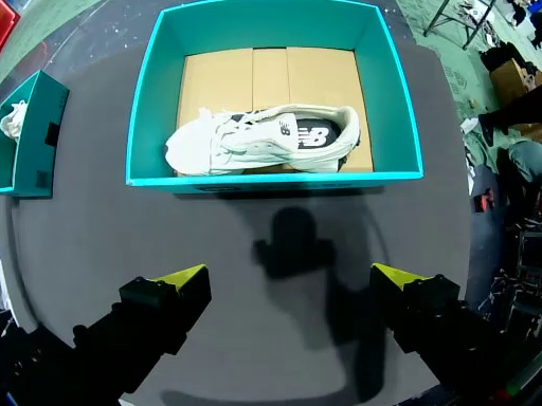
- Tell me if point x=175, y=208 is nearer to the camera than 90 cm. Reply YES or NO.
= YES
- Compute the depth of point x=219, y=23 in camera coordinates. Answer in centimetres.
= 29.2
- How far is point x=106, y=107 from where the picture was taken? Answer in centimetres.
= 37.6
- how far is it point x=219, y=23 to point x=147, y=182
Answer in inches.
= 11.7
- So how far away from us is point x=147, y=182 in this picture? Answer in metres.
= 0.231
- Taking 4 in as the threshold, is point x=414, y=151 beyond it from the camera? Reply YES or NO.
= YES
